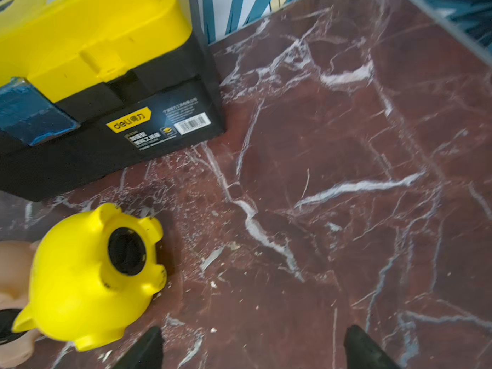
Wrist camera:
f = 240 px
**Question:** 7 cm wide hole, the black round plug @ (125, 251) pass or not
Return a boolean.
**Answer:** True

**Question:** What's the distance from my viewpoint to the yellow pig @ (80, 280)?
**Answer:** 19.1 cm

